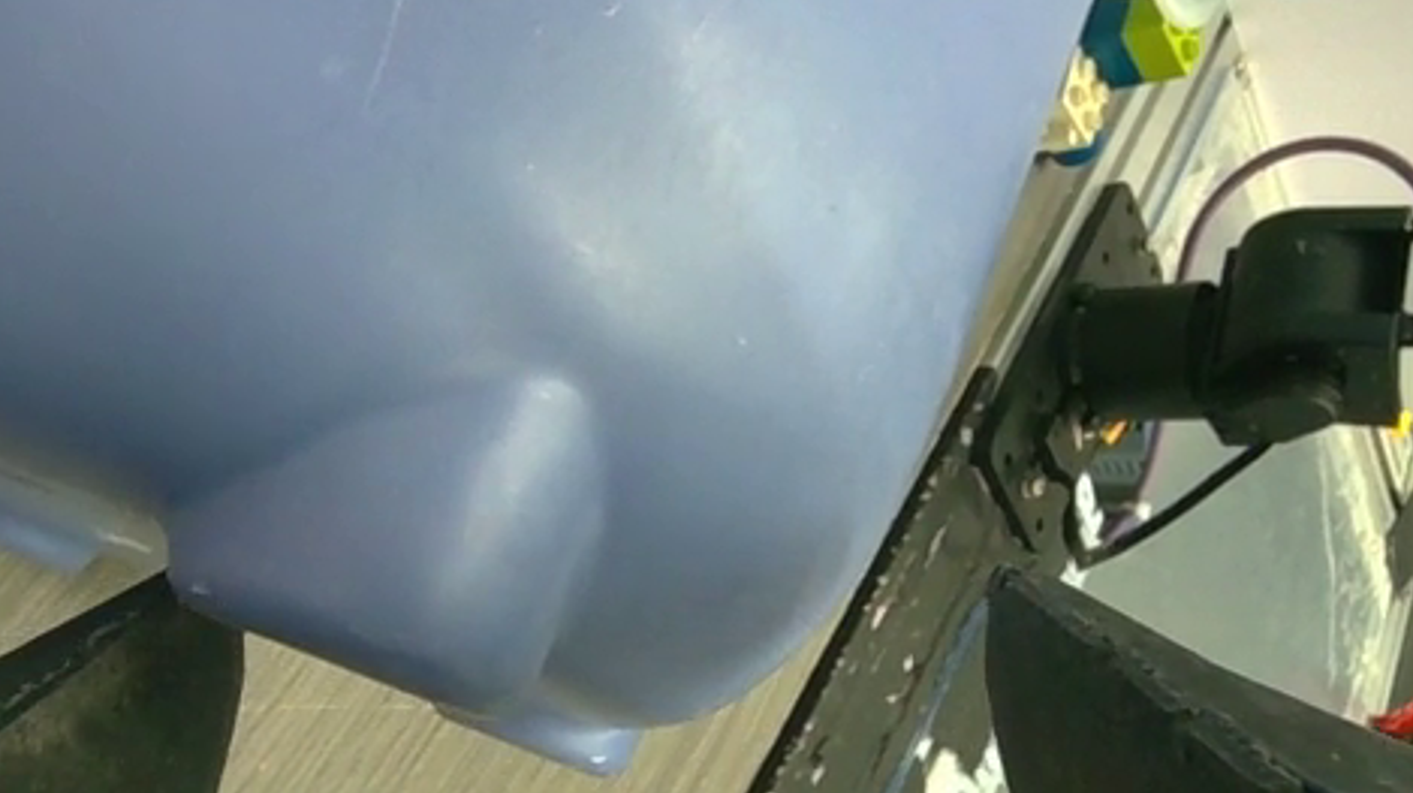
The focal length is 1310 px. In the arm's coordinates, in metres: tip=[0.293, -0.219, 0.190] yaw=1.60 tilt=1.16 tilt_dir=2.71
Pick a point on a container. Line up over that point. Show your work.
Container: at (290, 119)
Where the gripper would land: (25, 563)
Offset right in the picture ≈ -0.054 m, after correcting for the viewing angle (in raw pixels, the point is right of the landing spot)
Offset up in the picture ≈ 0.037 m
Picture right, in the arm's axes = (cos(yaw), sin(yaw)) = (cos(1.60), sin(1.60)) = (-0.029, 1.000)
Picture up, in the arm's axes = (-sin(yaw), cos(yaw)) = (-1.000, -0.029)
Move = offset right × picture right + offset up × picture up = -0.054 × (-0.029, 1.000) + 0.037 × (-1.000, -0.029) = (-0.035, -0.055) m
New position = tip + move = (0.293, -0.219) + (-0.035, -0.055) = (0.258, -0.274) m
Length of the move = √((-0.035)² + (-0.055)²) = 0.065 m
Lined up before the move (within 0.02 m)? 0.065 ≥ 0.02, so no
